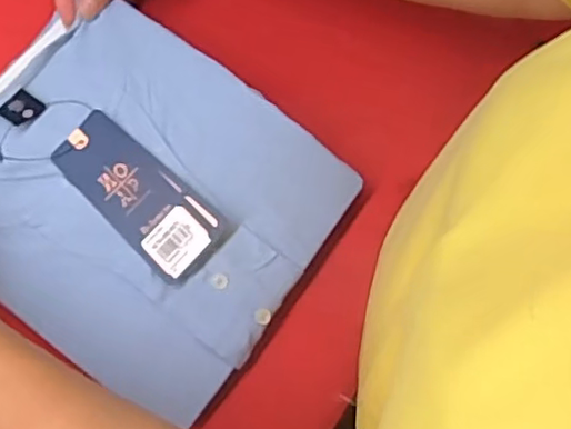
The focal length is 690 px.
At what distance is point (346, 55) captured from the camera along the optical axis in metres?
0.519

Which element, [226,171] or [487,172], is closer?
[487,172]

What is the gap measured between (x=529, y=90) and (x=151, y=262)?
0.243 meters

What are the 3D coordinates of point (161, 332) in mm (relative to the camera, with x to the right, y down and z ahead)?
(-77, 73, 430)

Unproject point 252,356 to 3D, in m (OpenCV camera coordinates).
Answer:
(-0.021, 0.091, 0.453)

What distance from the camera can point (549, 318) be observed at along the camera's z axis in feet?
0.756

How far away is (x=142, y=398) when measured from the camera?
0.426m

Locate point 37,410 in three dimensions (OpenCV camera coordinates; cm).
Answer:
(-11.8, 9.2, 33.1)

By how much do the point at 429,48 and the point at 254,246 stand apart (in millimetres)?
206

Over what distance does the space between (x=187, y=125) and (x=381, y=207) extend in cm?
14.5

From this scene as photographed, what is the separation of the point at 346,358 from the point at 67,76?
26.7 centimetres

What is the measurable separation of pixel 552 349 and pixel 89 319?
0.292 meters

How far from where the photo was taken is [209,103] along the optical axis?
0.452 m

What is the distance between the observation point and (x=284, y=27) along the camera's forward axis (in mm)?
516

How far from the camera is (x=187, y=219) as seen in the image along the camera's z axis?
1.411ft

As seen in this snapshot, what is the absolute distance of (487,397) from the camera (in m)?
0.236

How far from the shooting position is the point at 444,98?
1.685ft

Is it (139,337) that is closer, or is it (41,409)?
(41,409)

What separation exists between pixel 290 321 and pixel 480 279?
0.717 ft

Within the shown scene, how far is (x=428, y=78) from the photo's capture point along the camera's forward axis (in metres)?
0.516
